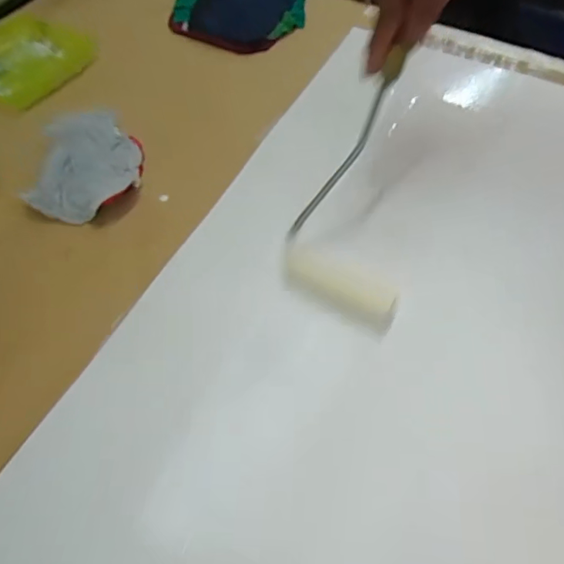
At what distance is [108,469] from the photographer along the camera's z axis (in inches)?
14.39

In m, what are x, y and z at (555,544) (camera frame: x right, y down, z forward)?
(0.228, 0.219, 0.387)

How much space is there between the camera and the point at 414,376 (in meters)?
0.484

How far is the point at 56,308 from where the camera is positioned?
1.380 feet

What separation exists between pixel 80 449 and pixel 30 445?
35mm

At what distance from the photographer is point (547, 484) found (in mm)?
418

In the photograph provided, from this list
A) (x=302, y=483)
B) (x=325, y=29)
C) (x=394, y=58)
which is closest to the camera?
(x=394, y=58)

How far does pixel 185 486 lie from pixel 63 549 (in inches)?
3.82

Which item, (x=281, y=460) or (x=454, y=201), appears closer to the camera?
(x=281, y=460)

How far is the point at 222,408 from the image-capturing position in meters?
0.431

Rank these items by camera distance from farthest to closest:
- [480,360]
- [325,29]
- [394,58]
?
[325,29], [480,360], [394,58]

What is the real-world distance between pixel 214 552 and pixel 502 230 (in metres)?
0.413

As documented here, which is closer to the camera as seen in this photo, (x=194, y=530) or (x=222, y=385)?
(x=194, y=530)

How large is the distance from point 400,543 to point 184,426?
212 mm

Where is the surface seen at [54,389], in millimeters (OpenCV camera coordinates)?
(-199, 94, 406)

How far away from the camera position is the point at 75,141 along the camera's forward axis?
47.1 centimetres

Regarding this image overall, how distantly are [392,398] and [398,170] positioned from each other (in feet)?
0.779

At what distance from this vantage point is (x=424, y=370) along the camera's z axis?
484 mm

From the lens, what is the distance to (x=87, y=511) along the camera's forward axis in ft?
1.133

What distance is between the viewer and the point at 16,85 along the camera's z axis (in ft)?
1.916

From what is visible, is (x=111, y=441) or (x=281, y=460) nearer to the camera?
(x=111, y=441)

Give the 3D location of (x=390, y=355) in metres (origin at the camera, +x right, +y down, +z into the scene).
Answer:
(0.115, 0.077, 0.488)

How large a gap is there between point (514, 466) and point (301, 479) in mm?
199
